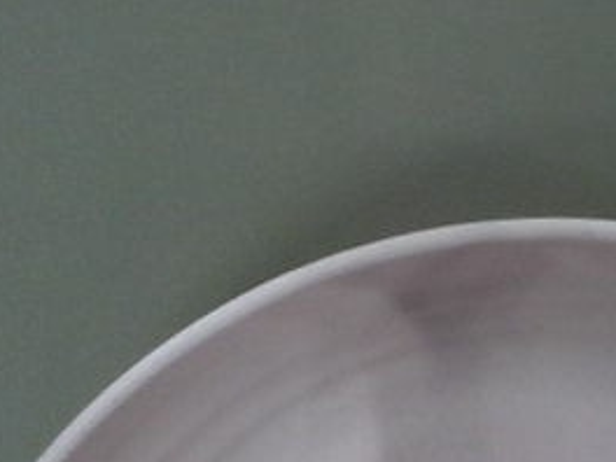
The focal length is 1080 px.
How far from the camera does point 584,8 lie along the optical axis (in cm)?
19.0

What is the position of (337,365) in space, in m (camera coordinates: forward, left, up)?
(0.193, -0.005, -0.023)

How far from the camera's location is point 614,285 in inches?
7.01

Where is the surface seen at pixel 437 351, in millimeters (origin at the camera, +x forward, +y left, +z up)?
(191, -23, -21)

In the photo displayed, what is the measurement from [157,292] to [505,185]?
6.6 centimetres

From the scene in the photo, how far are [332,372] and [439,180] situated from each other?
0.128ft

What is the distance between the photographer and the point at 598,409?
190mm

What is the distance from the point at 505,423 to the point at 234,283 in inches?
2.16

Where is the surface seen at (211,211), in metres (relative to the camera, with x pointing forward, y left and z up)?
(0.200, 0.017, 0.004)

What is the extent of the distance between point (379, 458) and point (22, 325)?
0.07 meters

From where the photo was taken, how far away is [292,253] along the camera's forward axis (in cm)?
19.9

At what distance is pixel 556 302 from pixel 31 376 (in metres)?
0.10

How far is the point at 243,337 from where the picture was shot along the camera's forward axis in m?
0.19

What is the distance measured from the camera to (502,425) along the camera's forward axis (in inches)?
7.62

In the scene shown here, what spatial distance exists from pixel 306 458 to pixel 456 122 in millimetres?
66

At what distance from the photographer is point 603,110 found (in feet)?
0.63

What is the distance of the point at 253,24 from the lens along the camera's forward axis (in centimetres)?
19.6

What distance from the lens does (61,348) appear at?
204 mm
